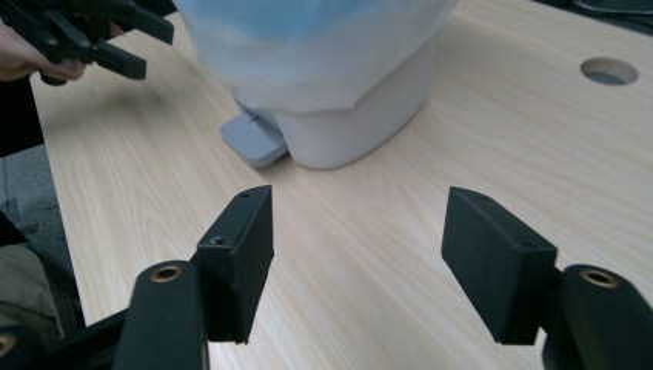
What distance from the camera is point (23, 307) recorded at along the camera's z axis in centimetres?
34.1

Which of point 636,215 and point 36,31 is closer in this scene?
point 636,215

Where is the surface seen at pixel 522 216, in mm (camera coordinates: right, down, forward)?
(149, 24, 252)

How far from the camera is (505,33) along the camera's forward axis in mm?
404

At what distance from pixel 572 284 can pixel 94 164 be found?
41.3 cm

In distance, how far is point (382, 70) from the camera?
0.737ft

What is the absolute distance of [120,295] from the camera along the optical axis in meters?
0.256

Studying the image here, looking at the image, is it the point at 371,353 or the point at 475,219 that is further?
the point at 371,353

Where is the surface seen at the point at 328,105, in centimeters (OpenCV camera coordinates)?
(0.2, -5.4, 22.8)

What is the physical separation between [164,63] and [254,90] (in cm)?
31.0

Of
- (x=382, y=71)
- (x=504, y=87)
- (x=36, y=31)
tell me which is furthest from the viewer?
(x=504, y=87)

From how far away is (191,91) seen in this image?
0.412 m

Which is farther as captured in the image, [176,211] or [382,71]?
[176,211]

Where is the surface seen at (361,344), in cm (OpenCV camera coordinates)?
(2.2, 10.2, 21.3)

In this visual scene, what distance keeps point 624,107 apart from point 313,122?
292 mm

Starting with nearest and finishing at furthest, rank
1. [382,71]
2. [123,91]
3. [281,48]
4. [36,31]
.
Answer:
[281,48] → [382,71] → [36,31] → [123,91]

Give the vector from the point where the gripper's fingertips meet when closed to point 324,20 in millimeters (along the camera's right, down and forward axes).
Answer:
(-10, -96, 69)

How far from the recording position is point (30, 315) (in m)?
0.338

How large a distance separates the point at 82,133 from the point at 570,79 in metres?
0.538

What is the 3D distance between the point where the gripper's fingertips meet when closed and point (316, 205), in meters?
0.173

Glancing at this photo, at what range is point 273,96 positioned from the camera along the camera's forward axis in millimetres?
228

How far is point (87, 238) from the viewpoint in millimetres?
294

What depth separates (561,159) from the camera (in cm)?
28.0

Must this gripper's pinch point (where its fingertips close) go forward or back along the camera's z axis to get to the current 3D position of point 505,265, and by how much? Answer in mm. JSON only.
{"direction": "back", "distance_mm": 39}

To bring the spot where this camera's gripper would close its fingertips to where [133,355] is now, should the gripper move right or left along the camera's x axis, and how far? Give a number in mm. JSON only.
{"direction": "left", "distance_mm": 37}

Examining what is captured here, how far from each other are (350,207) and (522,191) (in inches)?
5.42

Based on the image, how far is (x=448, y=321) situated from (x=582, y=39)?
370 millimetres
